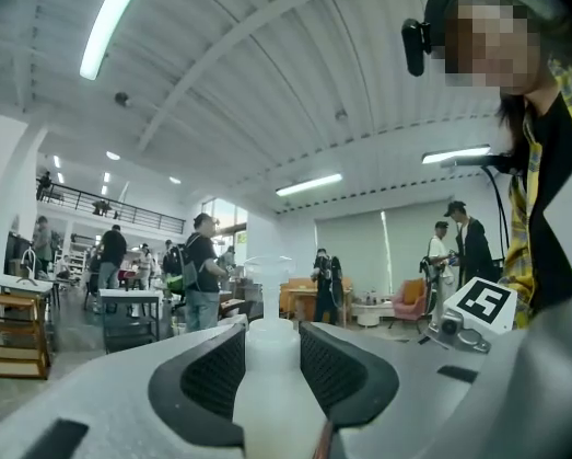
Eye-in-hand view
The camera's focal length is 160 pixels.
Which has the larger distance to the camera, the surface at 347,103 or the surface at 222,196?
The surface at 222,196.

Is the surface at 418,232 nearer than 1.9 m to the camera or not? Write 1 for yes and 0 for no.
0

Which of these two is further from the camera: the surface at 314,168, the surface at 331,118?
The surface at 314,168.

